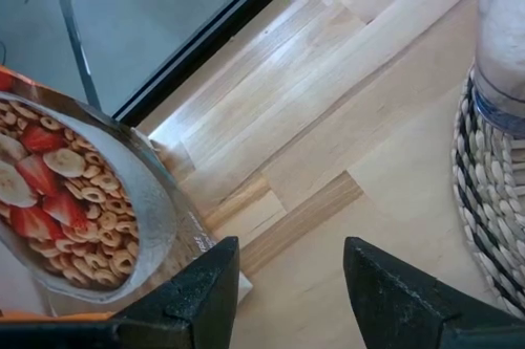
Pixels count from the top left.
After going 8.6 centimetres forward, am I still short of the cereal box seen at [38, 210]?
no
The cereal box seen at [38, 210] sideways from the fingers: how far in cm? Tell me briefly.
12.3 centimetres left to line up with the cereal box seen at [38, 210].
